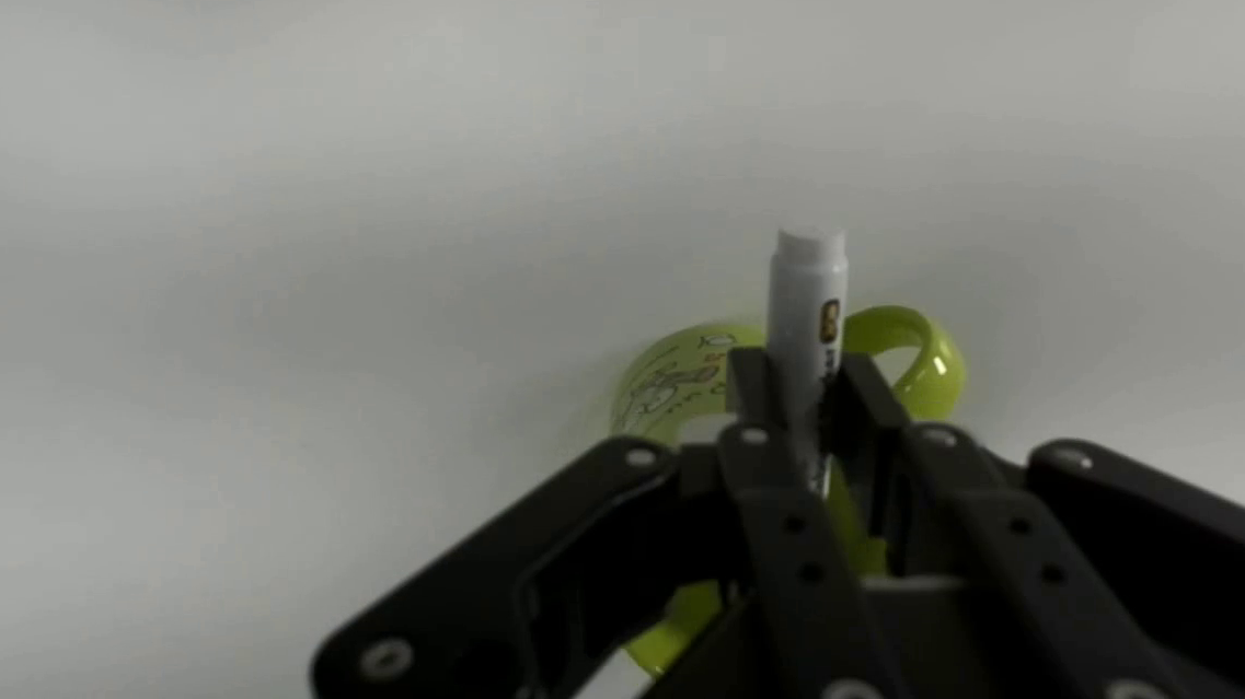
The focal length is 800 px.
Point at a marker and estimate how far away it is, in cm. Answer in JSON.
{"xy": [809, 259], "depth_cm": 15.5}
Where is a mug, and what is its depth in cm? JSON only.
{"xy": [672, 382], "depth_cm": 25.6}
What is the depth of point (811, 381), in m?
0.16
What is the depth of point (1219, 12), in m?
0.27
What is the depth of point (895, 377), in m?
0.25
